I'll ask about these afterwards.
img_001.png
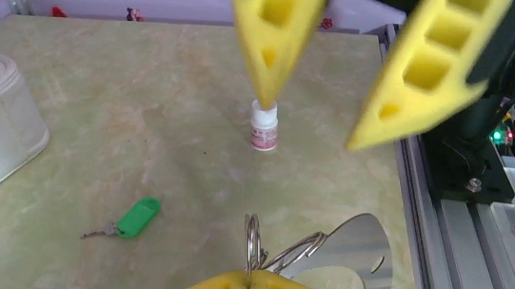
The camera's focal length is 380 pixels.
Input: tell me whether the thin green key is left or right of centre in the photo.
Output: left
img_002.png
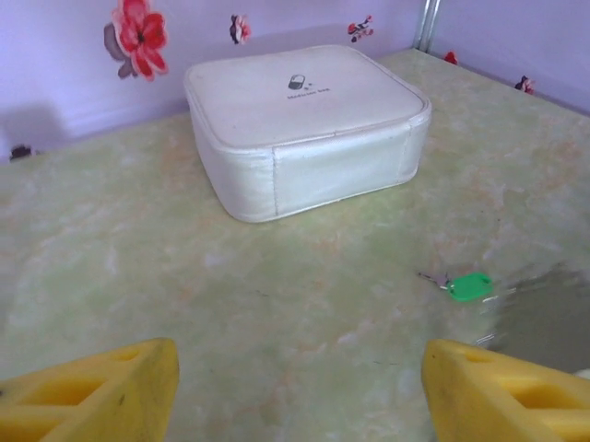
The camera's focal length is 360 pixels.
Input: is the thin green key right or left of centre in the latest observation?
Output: right
